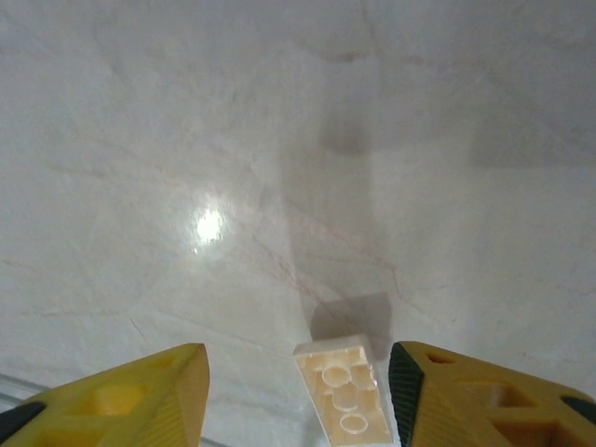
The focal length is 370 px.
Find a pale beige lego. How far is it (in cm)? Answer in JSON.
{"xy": [336, 368], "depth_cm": 16.4}
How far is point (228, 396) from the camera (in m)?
0.212
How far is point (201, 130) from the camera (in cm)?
14.7
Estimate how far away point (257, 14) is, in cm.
12.7
